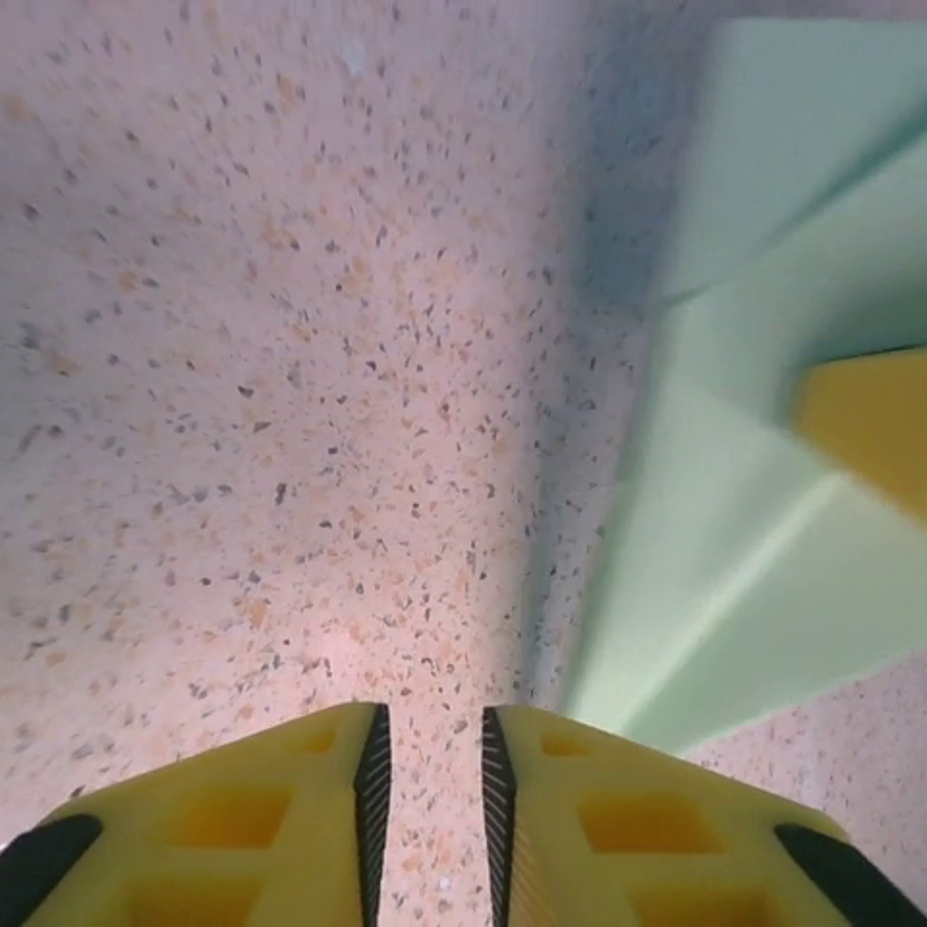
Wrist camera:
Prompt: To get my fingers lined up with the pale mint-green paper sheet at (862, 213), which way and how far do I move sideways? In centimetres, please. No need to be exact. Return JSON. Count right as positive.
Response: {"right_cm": 9}

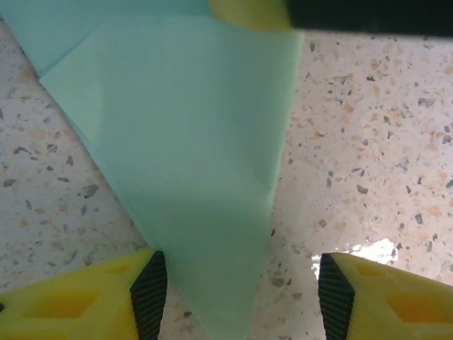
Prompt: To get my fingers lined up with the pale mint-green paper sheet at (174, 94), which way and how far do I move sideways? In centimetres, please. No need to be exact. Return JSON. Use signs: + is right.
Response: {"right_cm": -2}

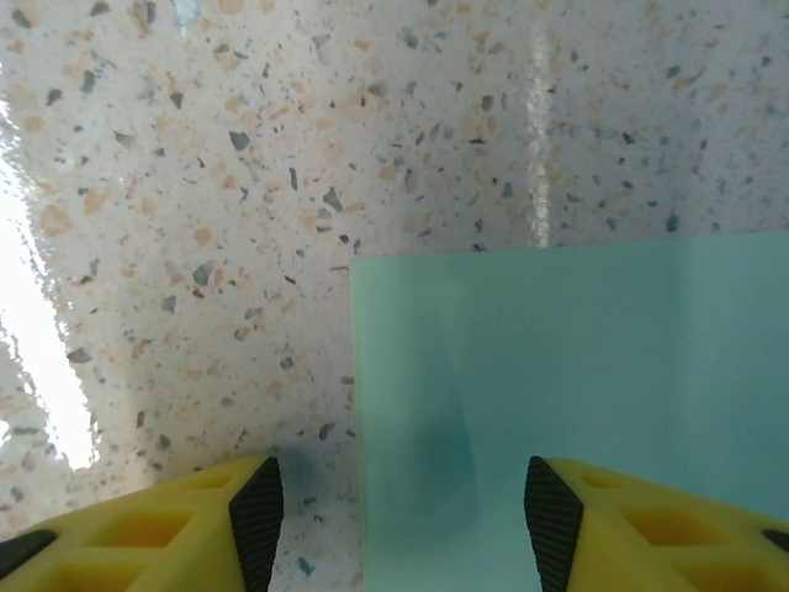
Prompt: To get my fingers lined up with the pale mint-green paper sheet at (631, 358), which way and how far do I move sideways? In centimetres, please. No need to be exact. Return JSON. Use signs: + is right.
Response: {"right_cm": 5}

